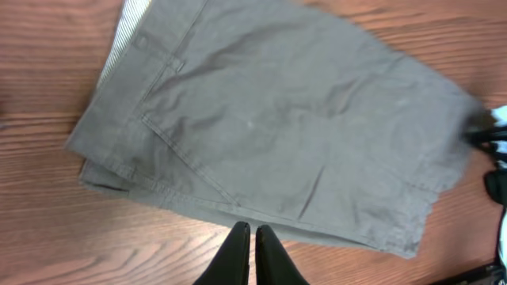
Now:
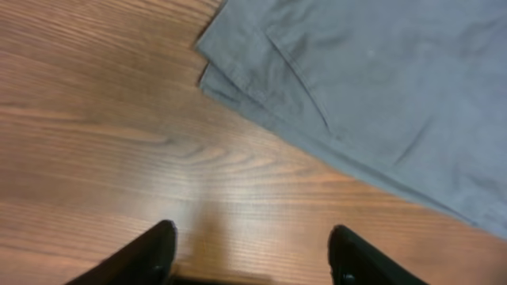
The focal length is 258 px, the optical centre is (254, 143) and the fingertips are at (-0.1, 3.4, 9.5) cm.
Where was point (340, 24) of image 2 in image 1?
[215, 103]
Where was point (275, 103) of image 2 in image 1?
[165, 186]
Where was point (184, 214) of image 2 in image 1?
out of view
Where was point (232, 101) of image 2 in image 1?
[120, 191]
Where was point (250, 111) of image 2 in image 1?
[143, 197]
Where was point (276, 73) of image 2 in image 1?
[161, 156]
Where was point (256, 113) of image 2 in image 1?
[149, 198]
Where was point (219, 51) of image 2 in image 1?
[93, 148]
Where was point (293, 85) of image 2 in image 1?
[179, 166]
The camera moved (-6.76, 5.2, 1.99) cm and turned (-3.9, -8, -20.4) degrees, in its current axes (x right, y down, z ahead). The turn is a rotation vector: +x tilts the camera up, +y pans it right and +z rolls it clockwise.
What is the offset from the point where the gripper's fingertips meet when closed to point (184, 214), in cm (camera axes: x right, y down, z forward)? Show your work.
Same point in image 1: out of view, so can't triangulate
Depth ~ 33.8 cm
Right of the camera = (x - centre x) * depth / focal length = (184 - 254) * 33.8 / 258 = -9.2 cm
Down from the camera = (y - centre y) * depth / focal length = (214 - 143) * 33.8 / 258 = 9.3 cm
From the fingertips = (right, down, depth) - fingertips = (-9.2, 9.3, 33.8) - (-0.1, 3.4, 9.5) = (-9.1, 5.9, 24.3) cm
Between the fingers? no
